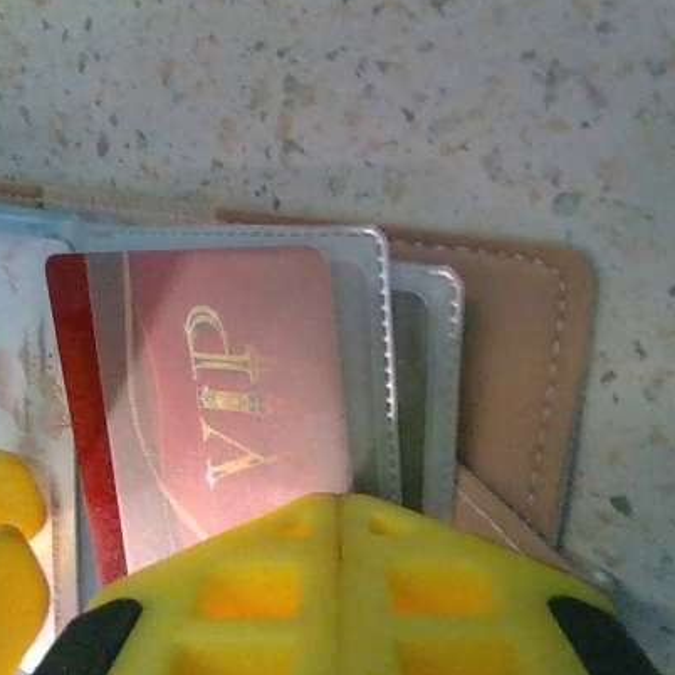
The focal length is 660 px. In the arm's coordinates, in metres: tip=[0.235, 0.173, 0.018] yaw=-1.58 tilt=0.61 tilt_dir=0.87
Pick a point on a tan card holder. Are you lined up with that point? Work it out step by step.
Tan card holder: at (529, 293)
Where the gripper would land if lowered straight down: (376, 499)
Error right in the image ≈ 0.024 m
Error up in the image ≈ 0.033 m
Image right, in the arm's axes = (cos(yaw), sin(yaw)) = (cos(-1.58), sin(-1.58)) = (-0.009, -1.000)
Image up, in the arm's axes = (-sin(yaw), cos(yaw)) = (1.000, -0.009)
Move = error right * image right + error up * image up = 0.024 * (-0.009, -1.000) + 0.033 * (1.000, -0.009) = (0.033, -0.024) m
New position = tip + move = (0.235, 0.173) + (0.033, -0.024) = (0.268, 0.149) m
Distance to move = sqrt(0.033^2 + (-0.024)^2) = 0.041 m
Lined up (within 0.02 m)? 0.041 >= 0.02, so no
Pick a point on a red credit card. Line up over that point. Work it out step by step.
Red credit card: at (209, 423)
Where the gripper would land if lowered straight down: (376, 499)
Error right in the image ≈ -0.021 m
Error up in the image ≈ 0.013 m
Image right, in the arm's axes = (cos(yaw), sin(yaw)) = (cos(-1.58), sin(-1.58)) = (-0.009, -1.000)
Image up, in the arm's axes = (-sin(yaw), cos(yaw)) = (1.000, -0.009)
Move = error right * image right + error up * image up = -0.021 * (-0.009, -1.000) + 0.013 * (1.000, -0.009) = (0.013, 0.021) m
New position = tip + move = (0.235, 0.173) + (0.013, 0.021) = (0.248, 0.194) m
Distance to move = sqrt(0.013^2 + 0.021^2) = 0.025 m
Already lined up (within 0.02 m)? 0.025 >= 0.02, so no
